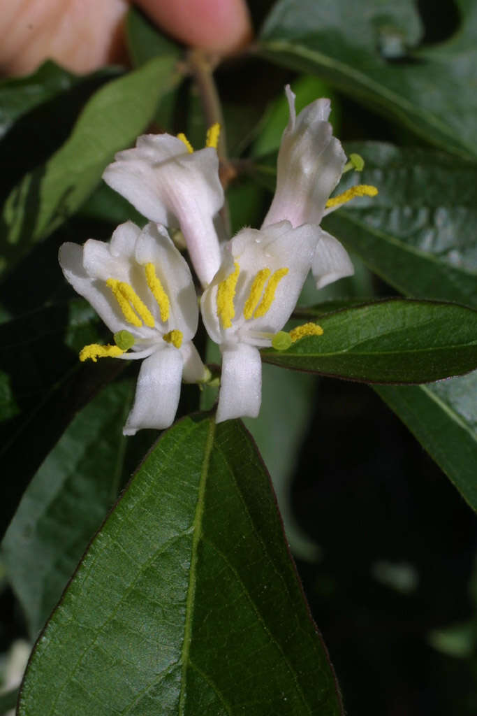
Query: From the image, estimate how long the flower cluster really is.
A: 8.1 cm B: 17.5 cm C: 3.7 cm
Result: C: 3.7 cm
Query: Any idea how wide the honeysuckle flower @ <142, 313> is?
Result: 1.2 cm
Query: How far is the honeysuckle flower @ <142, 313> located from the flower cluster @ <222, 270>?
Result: 0.9 cm
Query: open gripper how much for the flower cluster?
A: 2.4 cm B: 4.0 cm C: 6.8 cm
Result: A: 2.4 cm
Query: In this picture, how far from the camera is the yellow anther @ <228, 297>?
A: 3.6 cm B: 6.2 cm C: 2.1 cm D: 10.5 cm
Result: D: 10.5 cm
